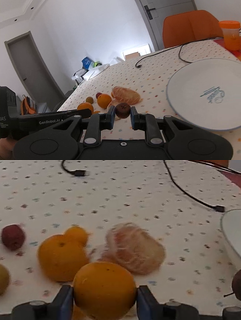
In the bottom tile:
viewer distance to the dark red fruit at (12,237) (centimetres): 24.8
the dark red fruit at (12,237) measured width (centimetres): 2.5
